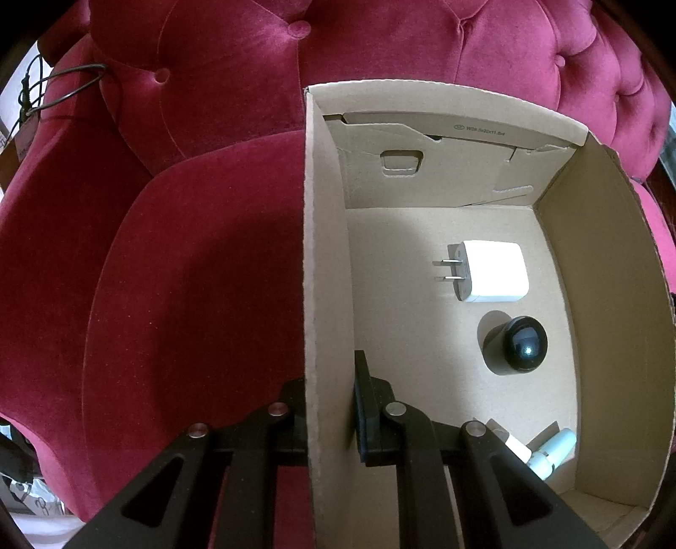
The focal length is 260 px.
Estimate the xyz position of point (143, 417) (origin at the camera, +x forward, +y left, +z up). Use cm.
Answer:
(16.6, 17.1, -11.1)

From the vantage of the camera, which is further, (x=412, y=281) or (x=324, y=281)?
(x=412, y=281)

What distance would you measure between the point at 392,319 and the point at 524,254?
0.455 ft

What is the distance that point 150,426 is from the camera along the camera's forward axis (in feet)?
0.533

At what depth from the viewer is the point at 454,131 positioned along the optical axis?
133mm

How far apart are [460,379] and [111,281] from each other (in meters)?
0.365

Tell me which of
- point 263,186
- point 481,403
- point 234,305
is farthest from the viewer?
point 263,186

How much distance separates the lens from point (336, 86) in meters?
0.109

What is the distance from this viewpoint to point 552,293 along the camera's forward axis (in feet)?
0.562

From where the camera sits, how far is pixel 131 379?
7.07 inches

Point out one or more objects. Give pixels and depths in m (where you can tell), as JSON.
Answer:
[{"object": "red velvet tufted sofa", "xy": [189, 254], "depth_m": 0.222}, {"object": "dark cable", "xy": [63, 85]}, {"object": "open cardboard box", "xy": [325, 254], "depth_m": 0.088}, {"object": "white plug charger", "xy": [490, 270], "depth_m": 0.155}, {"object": "black round-topped cylinder", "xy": [516, 344], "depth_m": 0.130}, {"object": "small white tube", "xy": [549, 452]}]

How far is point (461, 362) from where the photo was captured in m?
0.164

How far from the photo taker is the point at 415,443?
6.3cm

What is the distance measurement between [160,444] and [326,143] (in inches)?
10.02

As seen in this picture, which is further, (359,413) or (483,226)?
(483,226)

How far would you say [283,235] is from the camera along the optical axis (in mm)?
216

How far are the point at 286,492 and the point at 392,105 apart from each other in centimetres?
25.6

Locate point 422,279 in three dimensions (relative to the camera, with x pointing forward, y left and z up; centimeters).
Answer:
(18.7, -6.5, 0.9)
